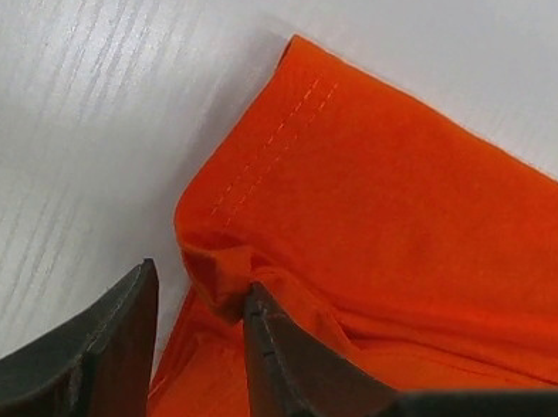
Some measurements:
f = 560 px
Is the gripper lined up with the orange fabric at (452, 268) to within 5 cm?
No.
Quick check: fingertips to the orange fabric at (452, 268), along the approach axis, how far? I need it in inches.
0.8 in.
